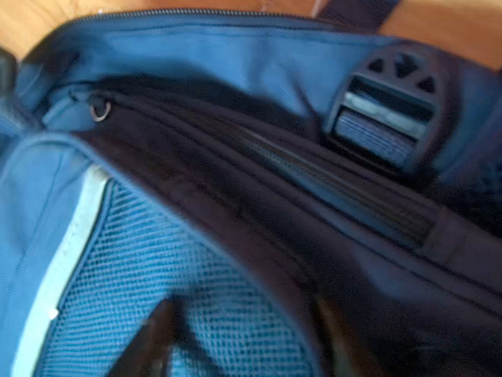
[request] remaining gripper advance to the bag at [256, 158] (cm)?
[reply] 2.9 cm
